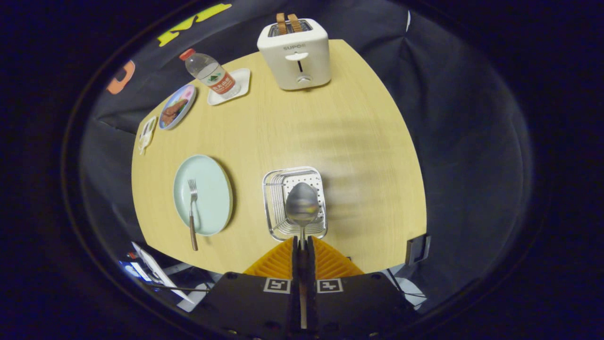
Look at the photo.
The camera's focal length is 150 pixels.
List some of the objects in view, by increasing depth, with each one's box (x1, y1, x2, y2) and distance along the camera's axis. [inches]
- silver metal basket: [262, 167, 327, 241]; 11.3 in
- light green plate: [173, 155, 233, 236]; 11.5 in
- white square plate: [207, 68, 251, 105]; 13.0 in

